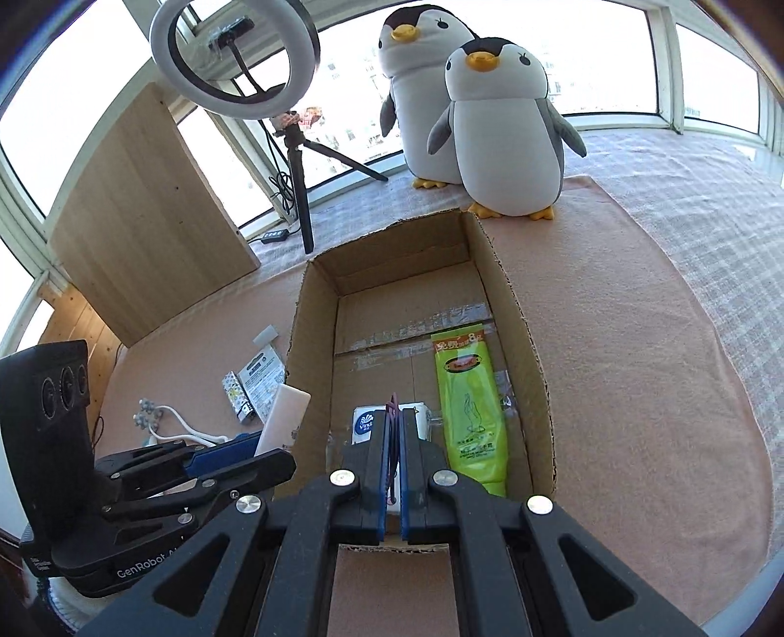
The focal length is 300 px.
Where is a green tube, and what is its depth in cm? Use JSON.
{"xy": [475, 429], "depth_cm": 19.1}
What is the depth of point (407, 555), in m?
0.17
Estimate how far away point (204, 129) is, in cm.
38.0
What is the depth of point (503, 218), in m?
0.32
